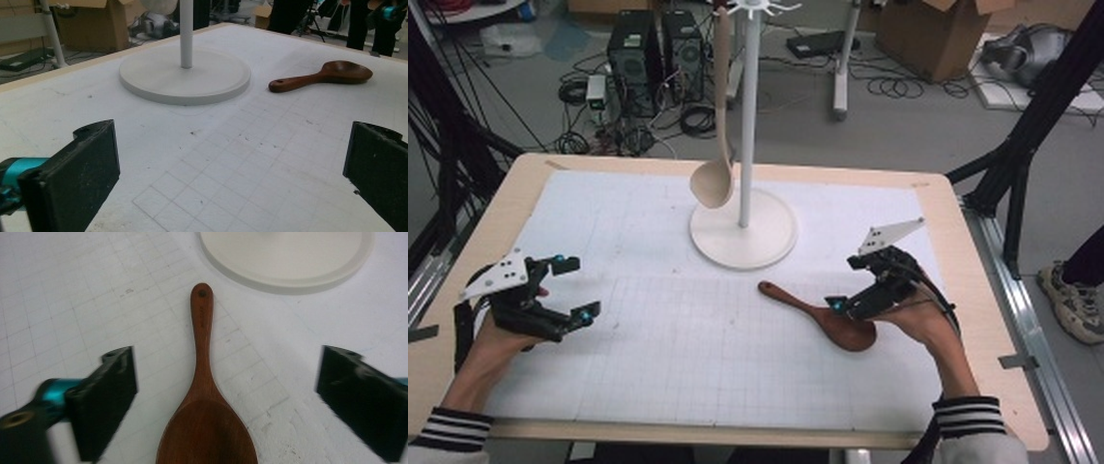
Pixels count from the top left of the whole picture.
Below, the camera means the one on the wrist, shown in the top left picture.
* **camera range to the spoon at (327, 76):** 38cm
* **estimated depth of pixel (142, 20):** 250cm
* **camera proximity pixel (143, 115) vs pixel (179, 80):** Pixel (143, 115)
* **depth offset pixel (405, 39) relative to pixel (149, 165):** 313cm
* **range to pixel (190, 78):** 35cm
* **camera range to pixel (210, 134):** 26cm
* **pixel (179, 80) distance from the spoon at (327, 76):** 24cm
